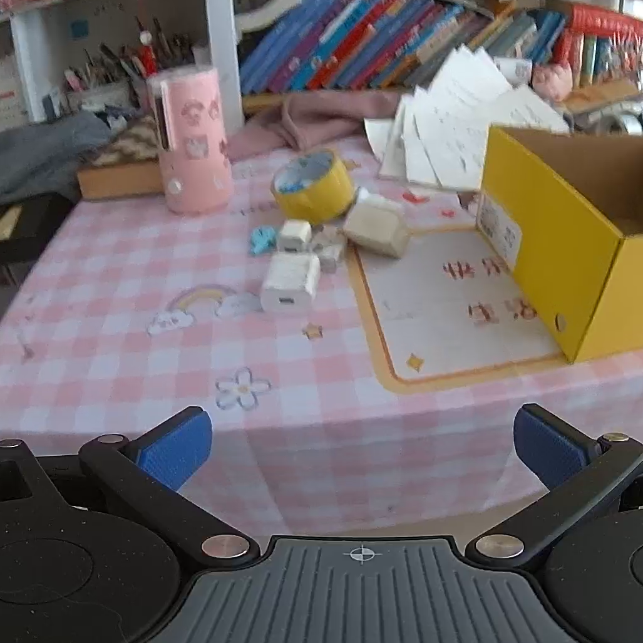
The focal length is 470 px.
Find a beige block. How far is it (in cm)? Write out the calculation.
Pixel: (377, 226)
Opposite edges: (348, 211), (409, 239)
Span in pixels = sqrt((409 - 348)^2 + (239 - 211)^2) = 67 px
Physical span ≈ 6.4 cm
Distance from the camera = focal length * physical span / span in pixels = 470 * 6.4 / 67 = 44.9 cm
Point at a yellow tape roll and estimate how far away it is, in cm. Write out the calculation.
Pixel: (313, 188)
Opposite edges: (279, 207), (348, 172)
Span in pixels = sqrt((348 - 279)^2 + (207 - 172)^2) = 77 px
Physical span ≈ 8.0 cm
Distance from the camera = focal length * physical span / span in pixels = 470 * 8.0 / 77 = 48.8 cm
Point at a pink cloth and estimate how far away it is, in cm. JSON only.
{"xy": [313, 119], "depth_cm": 70.1}
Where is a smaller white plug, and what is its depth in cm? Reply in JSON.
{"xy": [295, 236], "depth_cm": 43.8}
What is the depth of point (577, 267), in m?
0.325
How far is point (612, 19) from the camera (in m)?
0.784
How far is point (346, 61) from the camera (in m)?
0.780
